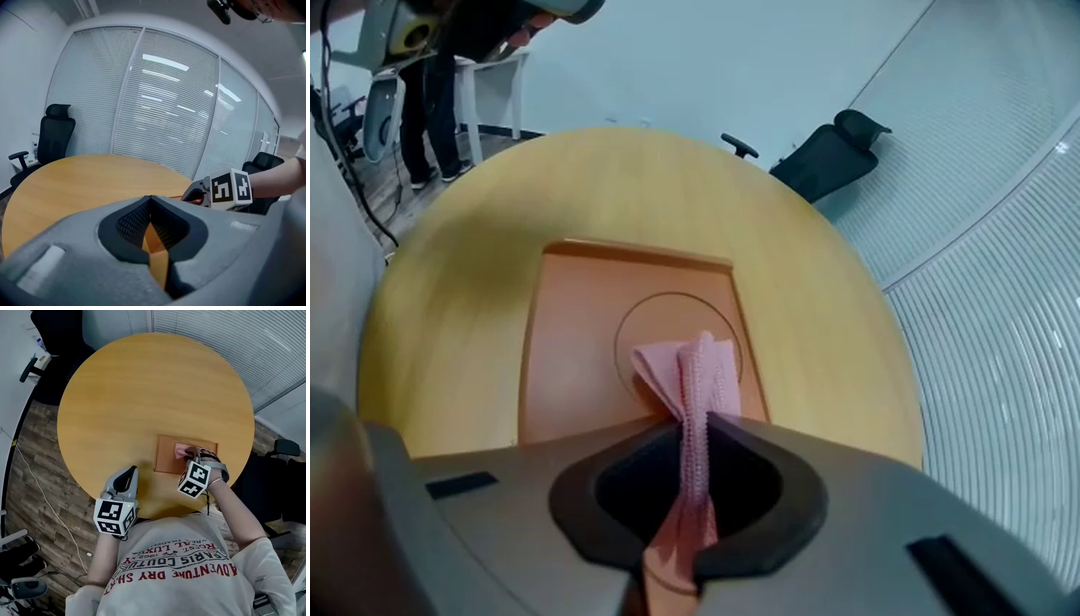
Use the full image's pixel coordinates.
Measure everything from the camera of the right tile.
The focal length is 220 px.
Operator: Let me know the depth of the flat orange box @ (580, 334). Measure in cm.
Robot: 11.6 cm
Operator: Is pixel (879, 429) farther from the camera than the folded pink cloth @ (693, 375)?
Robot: yes
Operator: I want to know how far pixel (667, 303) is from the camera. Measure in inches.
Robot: 5.8 in
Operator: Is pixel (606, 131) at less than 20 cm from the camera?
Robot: no
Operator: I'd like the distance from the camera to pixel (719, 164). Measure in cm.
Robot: 49.0 cm
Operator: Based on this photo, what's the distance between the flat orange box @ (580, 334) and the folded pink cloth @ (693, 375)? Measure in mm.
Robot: 68 mm
